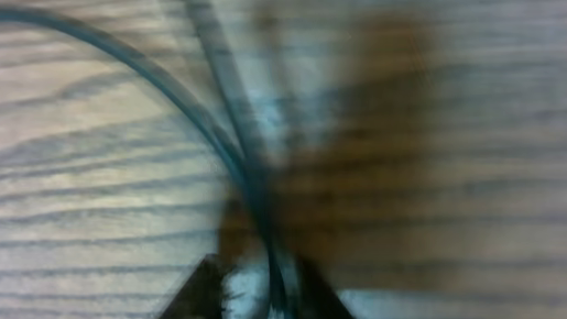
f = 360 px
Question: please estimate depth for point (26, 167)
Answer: 10.5cm from the camera.

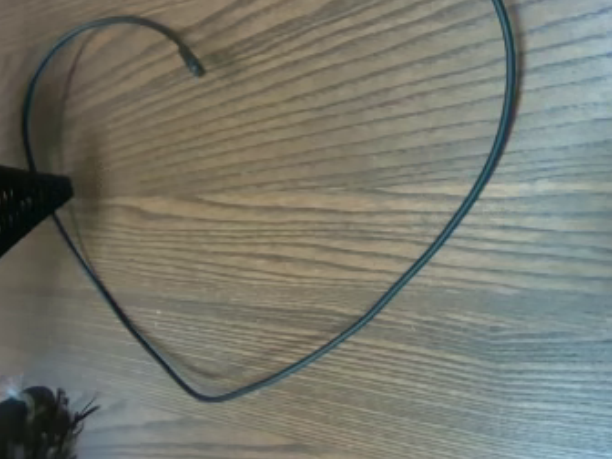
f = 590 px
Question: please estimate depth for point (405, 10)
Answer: 28.8cm from the camera.

